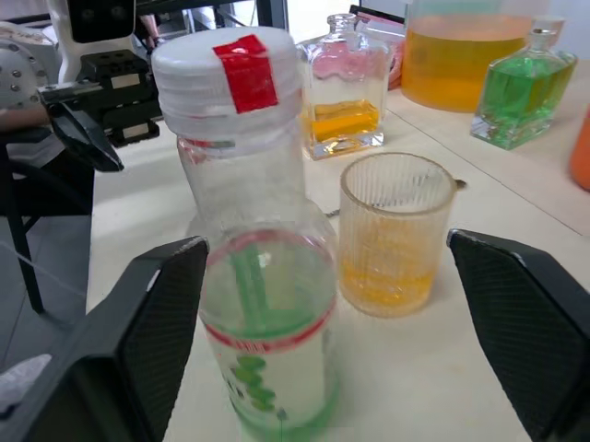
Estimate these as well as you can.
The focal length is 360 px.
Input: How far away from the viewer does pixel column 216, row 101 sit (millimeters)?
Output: Depth: 86 mm.
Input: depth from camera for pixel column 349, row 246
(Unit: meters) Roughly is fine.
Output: The depth is 0.23 m.
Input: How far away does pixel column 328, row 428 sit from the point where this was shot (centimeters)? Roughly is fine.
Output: It's about 19 cm away.
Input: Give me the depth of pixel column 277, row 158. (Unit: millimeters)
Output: About 103 mm from the camera.
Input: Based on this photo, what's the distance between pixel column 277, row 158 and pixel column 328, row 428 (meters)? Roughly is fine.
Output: 0.16 m or so.
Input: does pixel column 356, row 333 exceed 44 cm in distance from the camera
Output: No
